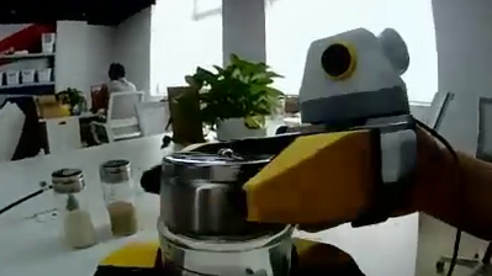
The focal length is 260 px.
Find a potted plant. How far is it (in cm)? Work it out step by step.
Location: (238, 94)
Endpoints: (199, 110), (271, 87)
Apparent span = √((271 - 199)² + (110 - 87)²) = 76 px
Actual span ≈ 29.2 cm
Distance from the camera = focal length · actual span / apparent span = 260 · 29.2 / 76 = 99.9 cm
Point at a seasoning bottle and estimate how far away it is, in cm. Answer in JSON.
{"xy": [68, 180], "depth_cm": 32.6}
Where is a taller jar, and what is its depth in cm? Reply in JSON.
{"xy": [227, 263], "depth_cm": 7.0}
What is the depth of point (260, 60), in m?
2.82
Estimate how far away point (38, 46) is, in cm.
390.4
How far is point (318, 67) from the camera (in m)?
0.17
